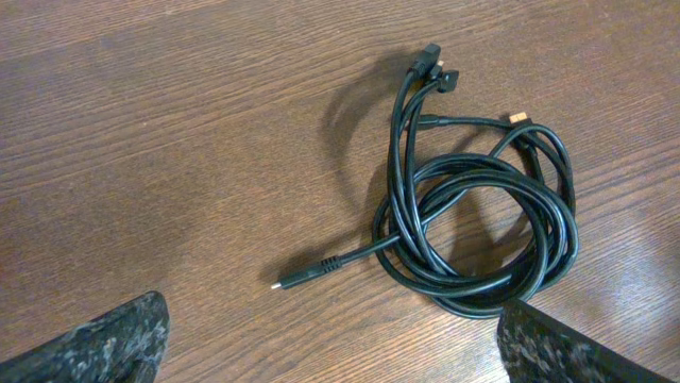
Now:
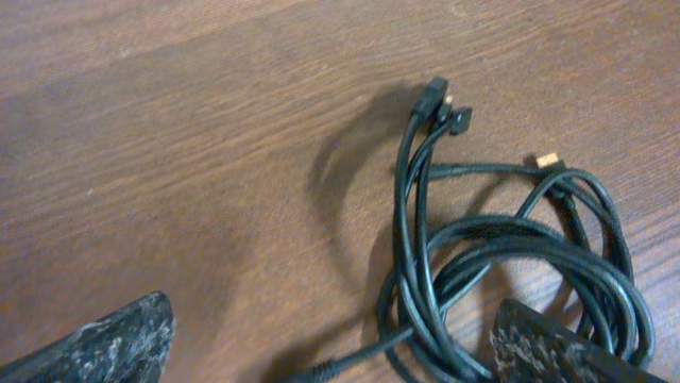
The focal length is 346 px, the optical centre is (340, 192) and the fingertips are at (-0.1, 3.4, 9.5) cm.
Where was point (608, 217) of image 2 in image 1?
[562, 165]
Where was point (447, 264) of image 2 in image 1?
[429, 190]
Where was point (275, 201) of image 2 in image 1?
[294, 139]
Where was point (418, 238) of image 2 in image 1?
[407, 165]
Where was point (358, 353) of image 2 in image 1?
[356, 252]
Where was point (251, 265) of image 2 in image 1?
[274, 187]
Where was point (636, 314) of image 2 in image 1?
[567, 227]
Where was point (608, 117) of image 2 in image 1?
[574, 86]
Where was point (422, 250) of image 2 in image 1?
[409, 176]
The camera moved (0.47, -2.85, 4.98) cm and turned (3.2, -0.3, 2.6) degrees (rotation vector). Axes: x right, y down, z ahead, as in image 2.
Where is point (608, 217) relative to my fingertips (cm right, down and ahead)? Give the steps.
Same point in image 1: (562, 165)
Lens distortion: small
With the camera's turn undone = (562, 165) rotated by (-3.2, 0.3, -2.6) degrees = (563, 174)
Shift in x = 563 - 608 = -45 px
Pixels from centre = 563 - 340 = 223 px
Depth = (focal length * move right - pixels from centre * move ahead) / shift = (346 * 0.47 - 223 * 4.98) / (-45) = (162.62 - 1110.54) / (-45) = -947.92 / (-45) = 21.1 cm
Right of the camera ~ 16.6 cm
Down from the camera ~ 1.6 cm
Offset = (right, down, depth) - fingertips = (16.6, 1.6, 21.1) - (-0.1, 3.4, 9.5) = (16.7, -1.8, 11.6) cm
Is that point where the fingertips would close? no
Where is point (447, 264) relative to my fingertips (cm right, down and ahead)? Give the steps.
Same point in image 1: (429, 190)
Lens distortion: small
With the camera's turn undone = (429, 190) rotated by (-3.2, 0.3, -2.6) degrees = (431, 205)
Shift in y = 205 - 264 = -59 px
Pixels from centre = 205 - 192 = 13 px
Depth = (focal length * move down - pixels from centre * move ahead) / shift = (346 * (-2.85) - 13 * 4.98) / (-59) = (-986.1 - 64.74) / (-59) = -1050.84 / (-59) = 17.8 cm
Right of the camera = (x - centre x) * depth / focal length = (447 - 340) * 17.8 / 346 = 5.5 cm
Down from the camera = (y - centre y) * depth / focal length = (264 - 192) * 17.8 / 346 = 3.7 cm
Offset = (right, down, depth) - fingertips = (5.5, 3.7, 17.8) - (-0.1, 3.4, 9.5) = (5.6, 0.3, 8.3) cm
Is that point where the fingertips would close? no
